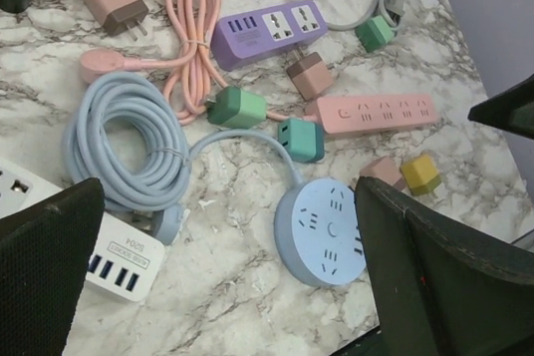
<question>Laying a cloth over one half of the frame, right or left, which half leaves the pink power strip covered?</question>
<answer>Right.</answer>
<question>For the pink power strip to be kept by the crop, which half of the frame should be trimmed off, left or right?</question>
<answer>Left.</answer>
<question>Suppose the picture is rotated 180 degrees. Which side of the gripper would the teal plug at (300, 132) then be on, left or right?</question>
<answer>Left.</answer>
